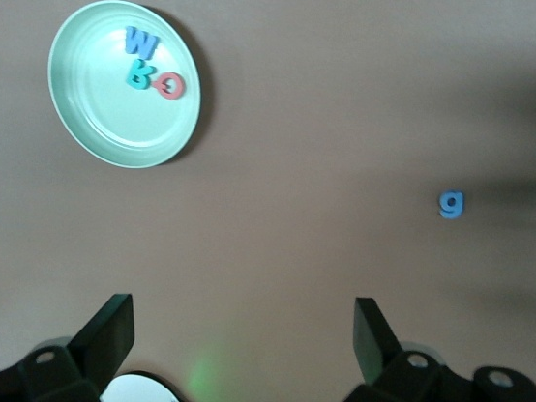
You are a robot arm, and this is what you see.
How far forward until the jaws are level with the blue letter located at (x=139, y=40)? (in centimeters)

Still 29.4 cm.

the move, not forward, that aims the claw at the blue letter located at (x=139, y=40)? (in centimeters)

I'd say 14.2 cm left and 19.6 cm up.

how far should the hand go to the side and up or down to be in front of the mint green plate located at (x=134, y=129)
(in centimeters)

I'd say 16.3 cm left and 9.2 cm up.

